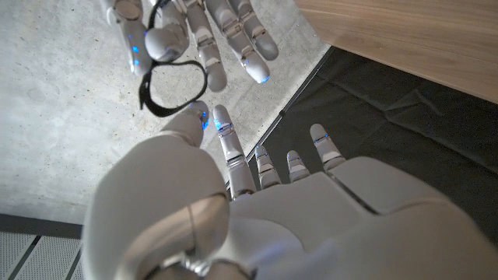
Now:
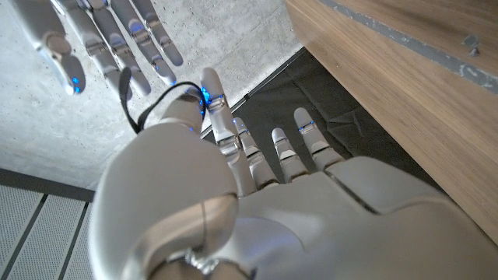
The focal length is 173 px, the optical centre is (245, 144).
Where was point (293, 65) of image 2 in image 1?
[325, 67]
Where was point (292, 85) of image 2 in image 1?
[328, 86]
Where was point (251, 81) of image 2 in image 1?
[283, 96]
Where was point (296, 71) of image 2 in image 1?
[329, 72]
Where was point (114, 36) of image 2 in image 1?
moved
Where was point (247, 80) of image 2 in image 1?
[279, 97]
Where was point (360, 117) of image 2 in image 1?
[429, 94]
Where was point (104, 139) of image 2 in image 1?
hidden
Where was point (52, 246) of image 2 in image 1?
out of view
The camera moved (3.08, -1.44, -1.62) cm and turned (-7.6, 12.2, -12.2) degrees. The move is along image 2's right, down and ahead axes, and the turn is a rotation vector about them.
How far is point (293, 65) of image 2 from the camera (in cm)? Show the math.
Match in image 1: (325, 67)
Lens distortion: small, but non-square pixels can throw off triangulation
Depth ≈ 78.5 cm
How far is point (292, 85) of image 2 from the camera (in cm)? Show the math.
Match in image 1: (328, 86)
Lens distortion: small, but non-square pixels can throw off triangulation
Depth ≈ 74.3 cm
